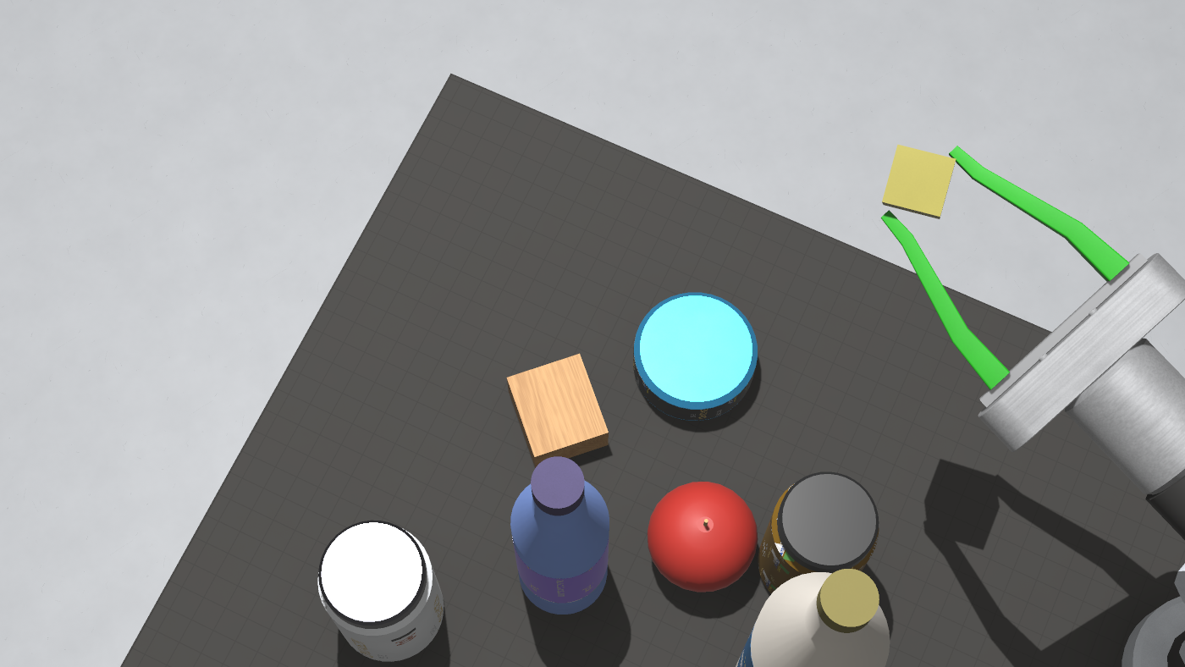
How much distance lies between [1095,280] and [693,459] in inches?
44.17

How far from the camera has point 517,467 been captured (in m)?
1.28

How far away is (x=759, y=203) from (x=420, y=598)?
123.4 cm

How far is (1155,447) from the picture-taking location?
93.7 cm

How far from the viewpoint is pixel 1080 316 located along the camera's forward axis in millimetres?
964

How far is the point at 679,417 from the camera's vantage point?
50.56 inches

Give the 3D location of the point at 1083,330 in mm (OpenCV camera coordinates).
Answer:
(251, -2, 949)

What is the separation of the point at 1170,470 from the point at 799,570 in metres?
0.28

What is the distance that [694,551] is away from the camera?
1195mm

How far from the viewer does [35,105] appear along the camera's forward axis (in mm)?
2329

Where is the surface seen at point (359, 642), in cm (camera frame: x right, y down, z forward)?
(-14.8, 19.6, 117.7)

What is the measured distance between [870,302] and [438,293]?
0.31m

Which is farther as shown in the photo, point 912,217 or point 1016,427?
point 912,217

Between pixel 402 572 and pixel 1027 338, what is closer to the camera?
pixel 402 572

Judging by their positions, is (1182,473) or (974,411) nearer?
(1182,473)

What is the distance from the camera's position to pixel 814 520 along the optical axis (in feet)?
3.74

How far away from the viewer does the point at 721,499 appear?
1208 mm
